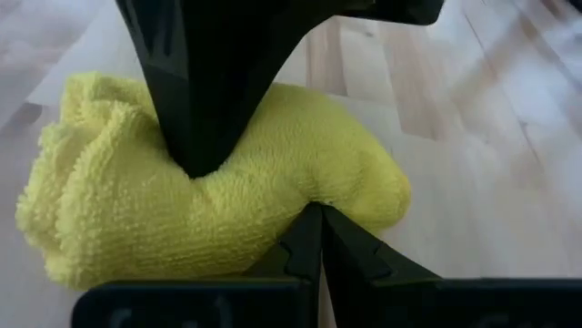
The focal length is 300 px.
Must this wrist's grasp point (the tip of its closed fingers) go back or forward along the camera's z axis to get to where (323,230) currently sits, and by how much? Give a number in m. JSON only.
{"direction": "back", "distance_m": 0.019}

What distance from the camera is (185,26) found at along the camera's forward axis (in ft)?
0.214

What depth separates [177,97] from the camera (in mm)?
79

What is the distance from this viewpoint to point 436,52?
0.607 ft

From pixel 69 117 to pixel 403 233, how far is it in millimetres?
118

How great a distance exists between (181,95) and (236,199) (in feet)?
0.110

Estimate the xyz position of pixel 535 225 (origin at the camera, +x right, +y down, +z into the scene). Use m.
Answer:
(0.106, 0.026, 0.128)

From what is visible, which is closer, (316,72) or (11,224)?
(11,224)

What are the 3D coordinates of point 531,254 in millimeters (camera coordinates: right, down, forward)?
(97, 36, 119)

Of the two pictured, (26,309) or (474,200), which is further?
(474,200)

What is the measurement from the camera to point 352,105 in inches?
5.60

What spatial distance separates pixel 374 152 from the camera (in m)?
0.107

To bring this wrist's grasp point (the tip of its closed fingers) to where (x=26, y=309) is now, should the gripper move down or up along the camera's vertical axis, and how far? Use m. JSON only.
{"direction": "down", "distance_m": 0.018}

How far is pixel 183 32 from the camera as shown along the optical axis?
0.218 feet

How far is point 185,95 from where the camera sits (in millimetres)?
77

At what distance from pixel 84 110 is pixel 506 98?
21.1 cm

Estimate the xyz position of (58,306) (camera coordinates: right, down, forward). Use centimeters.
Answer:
(-6.2, 3.7, 7.7)

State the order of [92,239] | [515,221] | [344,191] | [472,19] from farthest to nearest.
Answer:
1. [472,19]
2. [515,221]
3. [344,191]
4. [92,239]

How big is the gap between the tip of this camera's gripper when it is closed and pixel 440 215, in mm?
51

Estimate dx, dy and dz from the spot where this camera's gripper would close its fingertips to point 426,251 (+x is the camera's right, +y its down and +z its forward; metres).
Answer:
(0.040, 0.013, 0.000)

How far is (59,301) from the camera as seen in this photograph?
0.255 ft

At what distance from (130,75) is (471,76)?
0.187 metres

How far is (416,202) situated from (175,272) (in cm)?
9.3

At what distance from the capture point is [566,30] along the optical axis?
24.7 cm

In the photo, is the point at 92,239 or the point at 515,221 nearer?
the point at 92,239

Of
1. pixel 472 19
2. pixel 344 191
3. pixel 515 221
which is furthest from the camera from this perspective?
pixel 472 19

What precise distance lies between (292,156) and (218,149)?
24 millimetres
